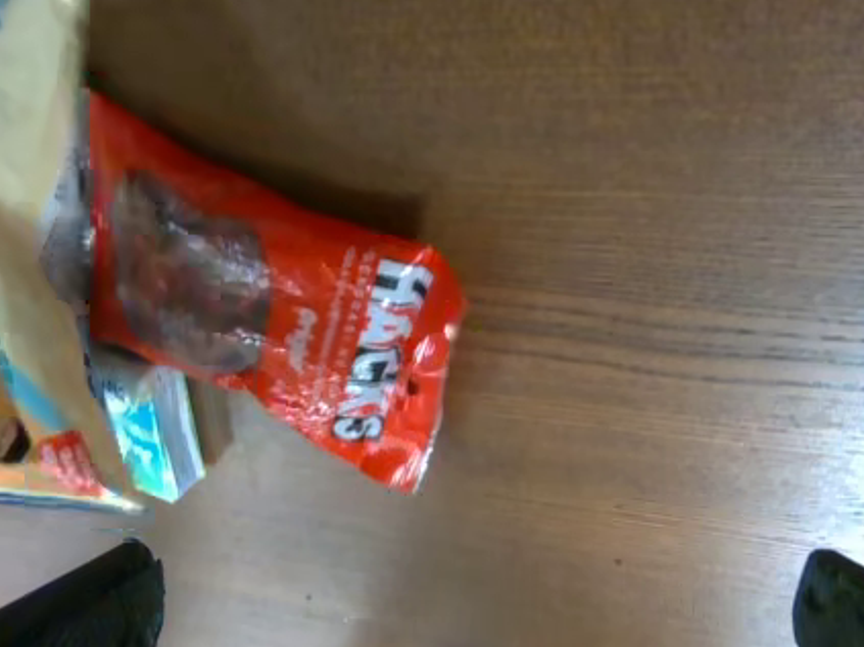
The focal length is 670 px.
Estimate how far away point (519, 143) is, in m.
0.22
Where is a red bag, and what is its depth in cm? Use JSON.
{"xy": [303, 309], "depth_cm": 23.8}
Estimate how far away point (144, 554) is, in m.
0.09
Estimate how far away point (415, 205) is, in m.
0.24
